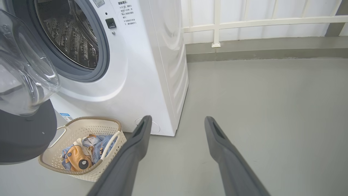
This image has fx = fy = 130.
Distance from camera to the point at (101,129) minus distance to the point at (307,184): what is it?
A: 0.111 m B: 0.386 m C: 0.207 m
C: 0.207 m
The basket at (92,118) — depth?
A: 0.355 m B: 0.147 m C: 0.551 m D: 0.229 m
C: 0.551 m
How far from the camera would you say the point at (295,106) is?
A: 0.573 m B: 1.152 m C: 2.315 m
A: 0.573 m
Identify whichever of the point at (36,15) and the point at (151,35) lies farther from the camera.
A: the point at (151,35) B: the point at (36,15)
B: the point at (36,15)
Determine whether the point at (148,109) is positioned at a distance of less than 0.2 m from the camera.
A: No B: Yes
A: No
